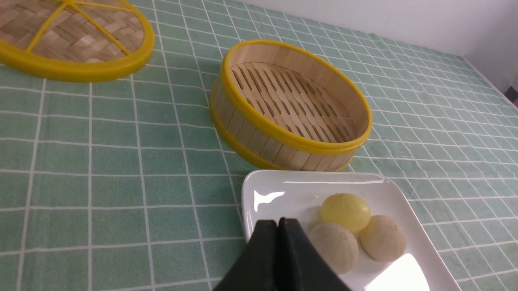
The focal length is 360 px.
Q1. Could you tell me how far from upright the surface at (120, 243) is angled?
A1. Approximately 90°

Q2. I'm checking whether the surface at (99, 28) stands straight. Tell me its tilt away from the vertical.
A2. Approximately 78°

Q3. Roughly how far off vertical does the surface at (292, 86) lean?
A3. Approximately 84°

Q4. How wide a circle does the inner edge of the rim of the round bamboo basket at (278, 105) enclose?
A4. Approximately 20.3 centimetres

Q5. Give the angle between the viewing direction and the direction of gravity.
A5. Approximately 50°

